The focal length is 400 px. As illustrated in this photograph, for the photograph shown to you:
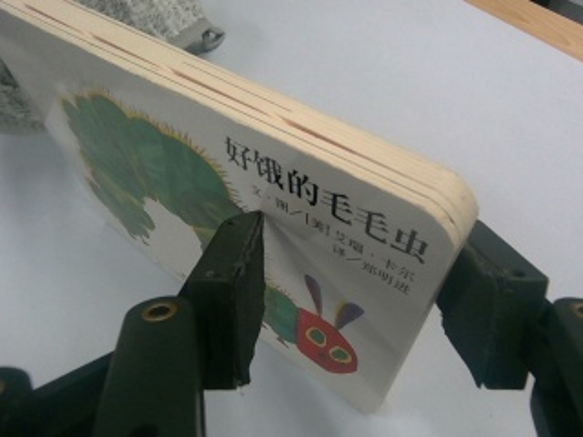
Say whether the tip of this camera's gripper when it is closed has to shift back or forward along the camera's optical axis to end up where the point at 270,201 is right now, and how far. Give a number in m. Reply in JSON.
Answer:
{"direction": "back", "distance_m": 0.023}

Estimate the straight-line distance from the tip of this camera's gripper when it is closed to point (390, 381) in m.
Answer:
0.043

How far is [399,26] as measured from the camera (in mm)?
354

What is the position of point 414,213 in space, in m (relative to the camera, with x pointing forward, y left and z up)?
(0.065, -0.021, 0.001)

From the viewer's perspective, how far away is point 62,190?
0.259 m

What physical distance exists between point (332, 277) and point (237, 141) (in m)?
0.038

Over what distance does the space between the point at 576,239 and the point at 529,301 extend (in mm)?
177

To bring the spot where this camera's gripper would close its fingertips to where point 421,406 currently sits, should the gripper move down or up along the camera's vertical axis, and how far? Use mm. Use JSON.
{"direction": "down", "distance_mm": 70}

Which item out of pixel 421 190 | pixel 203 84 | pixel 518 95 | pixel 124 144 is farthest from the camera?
pixel 518 95

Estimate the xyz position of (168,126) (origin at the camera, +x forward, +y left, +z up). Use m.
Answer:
(0.096, 0.029, 0.022)

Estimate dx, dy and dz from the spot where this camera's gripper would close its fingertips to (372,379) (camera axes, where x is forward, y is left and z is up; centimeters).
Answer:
(1.4, -1.1, -4.3)

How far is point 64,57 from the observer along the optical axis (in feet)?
0.355

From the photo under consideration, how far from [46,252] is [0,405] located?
7.85 inches

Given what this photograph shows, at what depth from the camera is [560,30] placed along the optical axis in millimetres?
368

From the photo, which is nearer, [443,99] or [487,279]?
[487,279]

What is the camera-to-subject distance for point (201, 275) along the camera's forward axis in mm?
73

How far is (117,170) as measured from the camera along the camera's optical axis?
0.541 ft

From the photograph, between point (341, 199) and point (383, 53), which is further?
point (383, 53)

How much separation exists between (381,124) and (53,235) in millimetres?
218

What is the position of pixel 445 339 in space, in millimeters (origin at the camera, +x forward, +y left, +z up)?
(177, -71, -56)

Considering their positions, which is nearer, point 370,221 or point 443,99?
point 370,221

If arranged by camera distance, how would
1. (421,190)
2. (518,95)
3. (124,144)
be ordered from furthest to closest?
(518,95), (124,144), (421,190)

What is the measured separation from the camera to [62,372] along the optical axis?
18.5cm

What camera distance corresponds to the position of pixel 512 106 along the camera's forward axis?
0.275 m

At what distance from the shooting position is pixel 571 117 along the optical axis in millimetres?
265

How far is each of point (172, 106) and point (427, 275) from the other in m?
0.065

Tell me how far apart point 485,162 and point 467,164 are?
12mm
